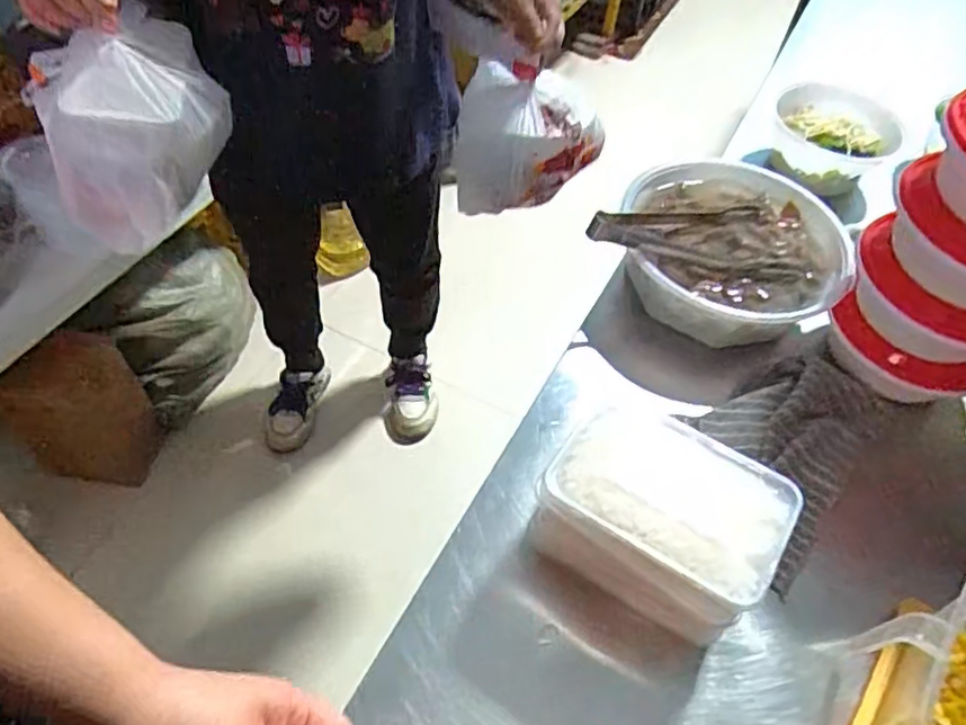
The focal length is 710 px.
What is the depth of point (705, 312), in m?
0.707
